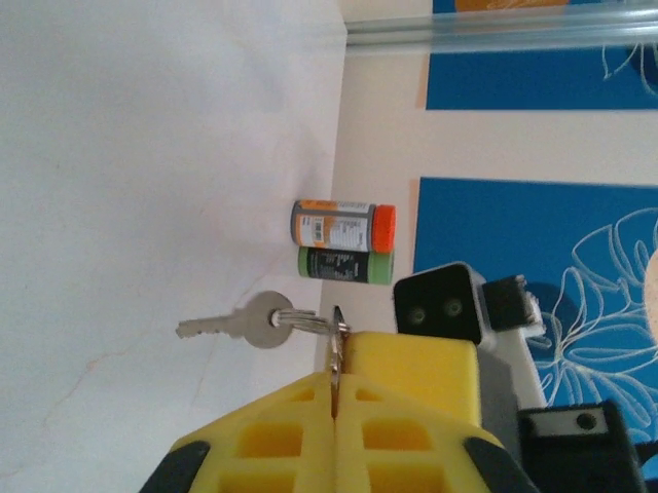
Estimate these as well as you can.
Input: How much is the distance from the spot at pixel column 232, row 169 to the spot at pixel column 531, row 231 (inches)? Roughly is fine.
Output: 19
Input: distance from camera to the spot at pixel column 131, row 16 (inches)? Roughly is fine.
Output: 8
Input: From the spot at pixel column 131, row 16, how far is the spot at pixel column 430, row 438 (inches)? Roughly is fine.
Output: 9
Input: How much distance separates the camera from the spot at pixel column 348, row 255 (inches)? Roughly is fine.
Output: 18
